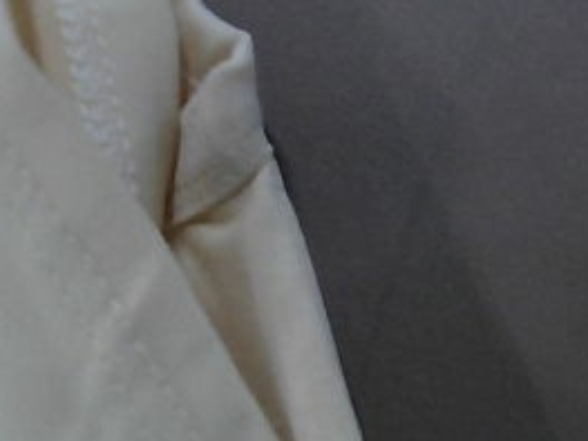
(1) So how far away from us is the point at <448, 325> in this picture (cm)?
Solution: The camera is 18.1 cm from the point at <448, 325>.
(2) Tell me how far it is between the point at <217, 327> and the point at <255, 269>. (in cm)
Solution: Somewhere around 1.2 cm.
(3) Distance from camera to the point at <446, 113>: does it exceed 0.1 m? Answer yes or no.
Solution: Yes
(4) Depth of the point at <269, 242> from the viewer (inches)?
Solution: 7.2 in from the camera.
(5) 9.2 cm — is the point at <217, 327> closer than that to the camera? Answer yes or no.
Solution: No
